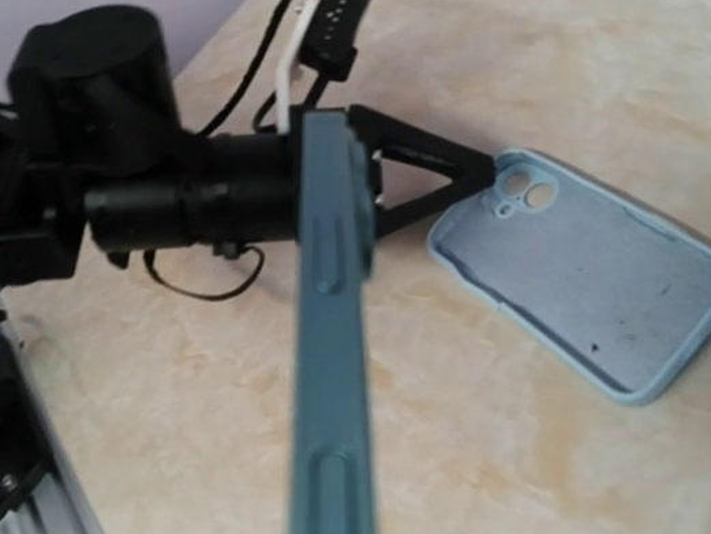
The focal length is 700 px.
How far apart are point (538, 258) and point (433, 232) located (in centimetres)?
6.5

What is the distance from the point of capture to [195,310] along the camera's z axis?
18.21 inches

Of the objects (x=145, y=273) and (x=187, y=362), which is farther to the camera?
(x=145, y=273)

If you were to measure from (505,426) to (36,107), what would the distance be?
0.249m

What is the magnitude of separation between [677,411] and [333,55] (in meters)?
0.230

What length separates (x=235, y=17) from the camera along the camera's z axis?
2.257 ft

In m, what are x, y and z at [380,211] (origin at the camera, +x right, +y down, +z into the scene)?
(0.012, -0.026, 0.325)

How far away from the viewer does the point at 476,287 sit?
347 mm

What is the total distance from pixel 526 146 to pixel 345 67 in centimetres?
11.0

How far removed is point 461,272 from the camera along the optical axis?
0.358m

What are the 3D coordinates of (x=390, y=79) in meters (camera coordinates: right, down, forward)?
(0.025, -0.132, 0.481)

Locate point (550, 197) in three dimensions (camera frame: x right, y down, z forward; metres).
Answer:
(0.101, -0.036, 0.354)

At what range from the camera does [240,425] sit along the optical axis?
386mm

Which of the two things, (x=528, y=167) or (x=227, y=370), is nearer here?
(x=528, y=167)

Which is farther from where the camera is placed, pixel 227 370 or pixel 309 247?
pixel 227 370

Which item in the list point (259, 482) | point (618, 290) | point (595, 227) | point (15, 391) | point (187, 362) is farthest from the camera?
point (15, 391)

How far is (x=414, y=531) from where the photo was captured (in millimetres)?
297

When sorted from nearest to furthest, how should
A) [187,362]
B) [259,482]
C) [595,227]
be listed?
[595,227] < [259,482] < [187,362]

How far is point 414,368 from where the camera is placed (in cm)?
34.4

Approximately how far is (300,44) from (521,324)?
17.6 centimetres

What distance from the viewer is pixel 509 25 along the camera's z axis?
44.4cm

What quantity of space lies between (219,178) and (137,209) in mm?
43

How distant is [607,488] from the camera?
26.3cm
